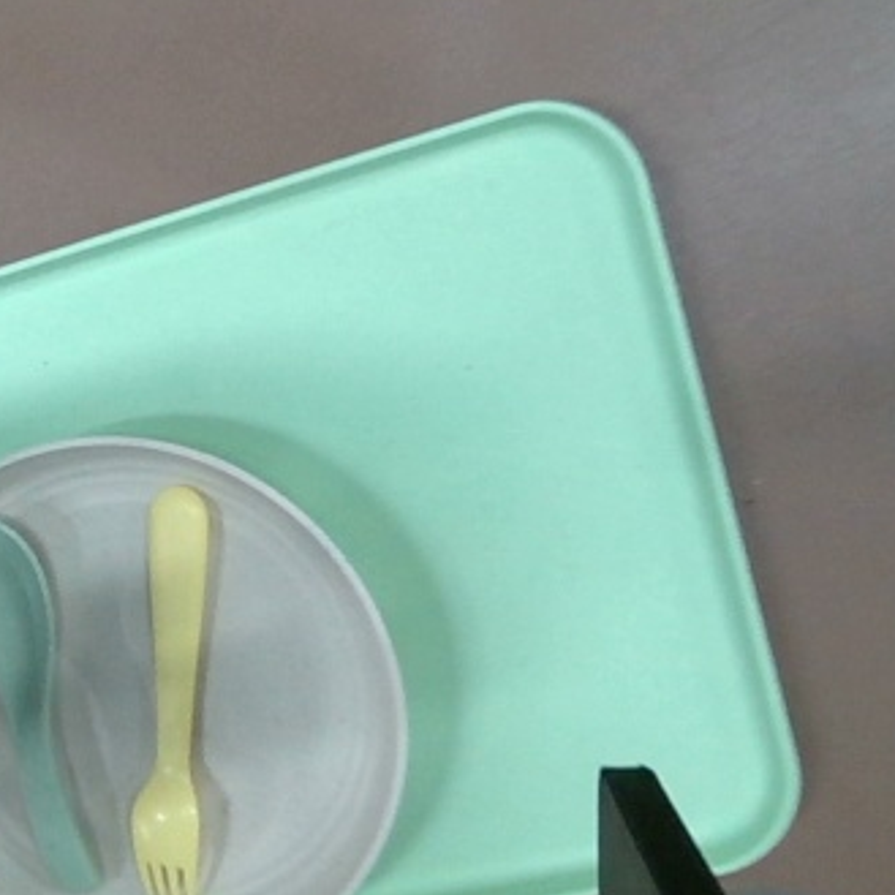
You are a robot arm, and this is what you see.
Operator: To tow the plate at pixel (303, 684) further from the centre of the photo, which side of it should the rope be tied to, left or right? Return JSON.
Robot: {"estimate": "left"}
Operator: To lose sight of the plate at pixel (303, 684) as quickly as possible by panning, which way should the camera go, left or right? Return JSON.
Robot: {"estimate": "right"}
